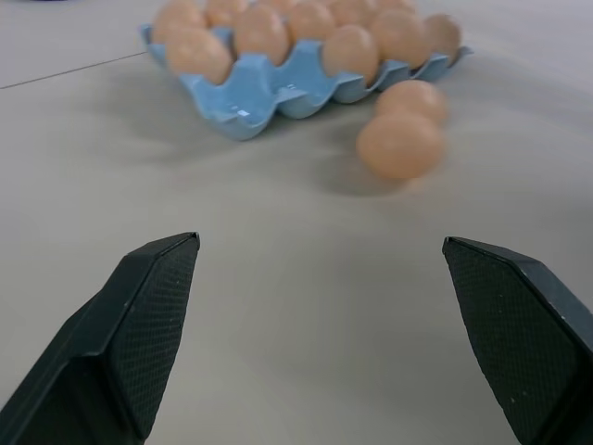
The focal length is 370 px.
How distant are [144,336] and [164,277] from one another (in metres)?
0.014

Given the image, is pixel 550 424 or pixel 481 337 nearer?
pixel 550 424

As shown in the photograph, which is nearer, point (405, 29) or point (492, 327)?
point (492, 327)

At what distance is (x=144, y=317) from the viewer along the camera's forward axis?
6.7 cm

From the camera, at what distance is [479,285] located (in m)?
0.085

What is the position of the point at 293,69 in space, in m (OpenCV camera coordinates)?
(-0.001, -0.108, 0.253)

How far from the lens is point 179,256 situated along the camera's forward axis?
8.7 cm

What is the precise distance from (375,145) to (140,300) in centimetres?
16.7

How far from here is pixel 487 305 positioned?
8.1 cm

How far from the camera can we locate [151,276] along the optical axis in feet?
0.230

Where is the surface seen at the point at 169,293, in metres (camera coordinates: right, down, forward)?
(-0.027, 0.015, 0.079)

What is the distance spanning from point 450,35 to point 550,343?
29.5cm

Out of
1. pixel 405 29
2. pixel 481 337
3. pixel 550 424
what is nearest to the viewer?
pixel 550 424

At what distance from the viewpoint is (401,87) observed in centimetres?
23.5

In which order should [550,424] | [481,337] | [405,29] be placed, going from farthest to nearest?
[405,29], [481,337], [550,424]

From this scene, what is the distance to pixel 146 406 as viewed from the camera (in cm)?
6.8

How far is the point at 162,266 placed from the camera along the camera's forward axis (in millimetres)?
76

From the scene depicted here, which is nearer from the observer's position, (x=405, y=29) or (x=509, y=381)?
(x=509, y=381)

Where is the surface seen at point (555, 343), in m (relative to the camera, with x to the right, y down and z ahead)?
(0.044, 0.020, 0.061)

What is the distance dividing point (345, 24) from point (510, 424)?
11.61 inches

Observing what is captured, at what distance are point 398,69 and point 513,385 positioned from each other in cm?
24.6

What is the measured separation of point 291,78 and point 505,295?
21.9 cm

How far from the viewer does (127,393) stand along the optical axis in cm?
6.1
